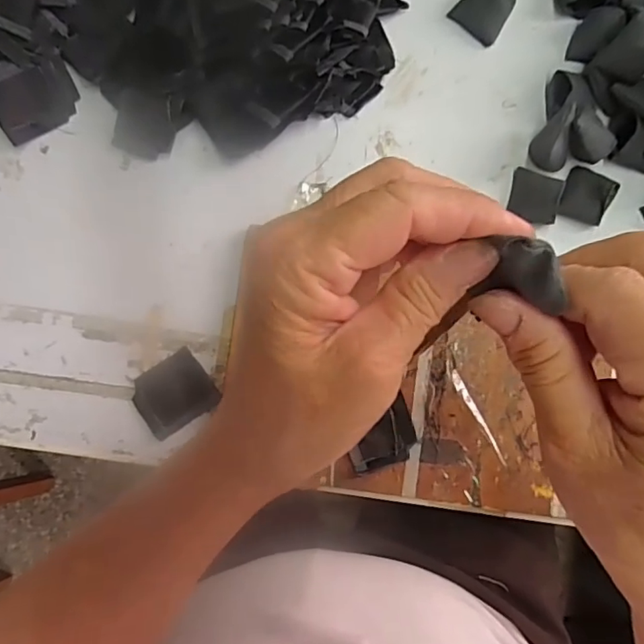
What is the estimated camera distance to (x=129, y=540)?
199 mm

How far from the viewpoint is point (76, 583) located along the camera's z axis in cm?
20.4

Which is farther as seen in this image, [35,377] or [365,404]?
[35,377]

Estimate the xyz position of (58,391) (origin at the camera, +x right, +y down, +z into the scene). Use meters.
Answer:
(-0.191, 0.051, 0.378)

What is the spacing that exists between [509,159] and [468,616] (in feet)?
1.10

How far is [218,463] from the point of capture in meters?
0.17

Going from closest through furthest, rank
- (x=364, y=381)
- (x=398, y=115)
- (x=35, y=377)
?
(x=364, y=381)
(x=35, y=377)
(x=398, y=115)

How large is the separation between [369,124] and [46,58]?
244 millimetres

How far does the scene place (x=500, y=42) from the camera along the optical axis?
438 millimetres

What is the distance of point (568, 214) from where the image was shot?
0.40 m

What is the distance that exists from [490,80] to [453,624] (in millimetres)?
404

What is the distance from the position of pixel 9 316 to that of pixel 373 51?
339mm

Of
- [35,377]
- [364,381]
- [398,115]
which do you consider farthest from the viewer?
[398,115]

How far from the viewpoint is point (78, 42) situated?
16.85 inches

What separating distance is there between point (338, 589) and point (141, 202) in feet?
1.02

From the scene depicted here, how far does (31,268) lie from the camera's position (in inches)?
15.36

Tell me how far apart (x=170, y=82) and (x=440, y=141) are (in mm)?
206

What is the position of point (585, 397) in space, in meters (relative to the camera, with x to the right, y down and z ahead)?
(0.078, 0.023, 0.154)

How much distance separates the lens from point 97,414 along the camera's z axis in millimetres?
376

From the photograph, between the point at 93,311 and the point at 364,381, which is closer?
the point at 364,381

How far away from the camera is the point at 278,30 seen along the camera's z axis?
1.220 feet

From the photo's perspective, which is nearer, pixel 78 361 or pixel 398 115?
pixel 78 361

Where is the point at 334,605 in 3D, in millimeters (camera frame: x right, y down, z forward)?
(8, 178, 318)
